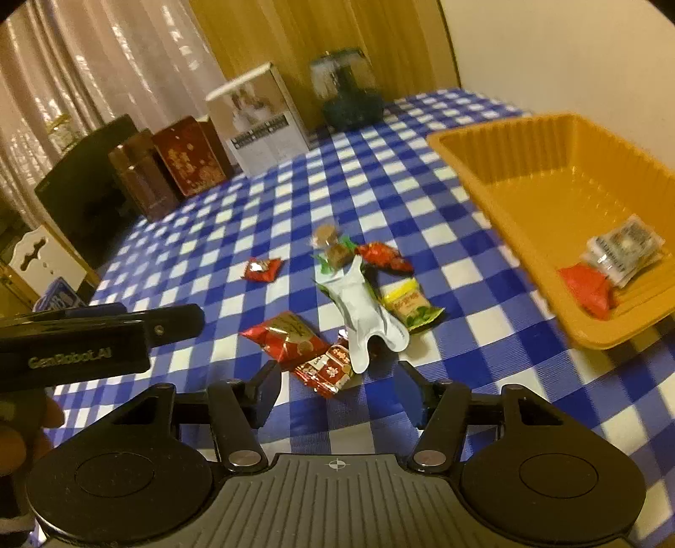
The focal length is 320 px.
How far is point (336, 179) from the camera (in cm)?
44.1
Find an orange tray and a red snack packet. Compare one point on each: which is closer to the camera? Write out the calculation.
Orange tray: at (554, 181), depth ≈ 28.2 cm
Red snack packet: at (284, 335), depth ≈ 22.2 cm
Comparison: 22.2 < 28.2
Closer: red snack packet
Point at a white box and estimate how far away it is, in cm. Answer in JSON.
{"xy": [254, 115], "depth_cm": 49.2}
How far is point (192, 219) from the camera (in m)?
0.533
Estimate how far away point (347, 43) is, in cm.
52.3
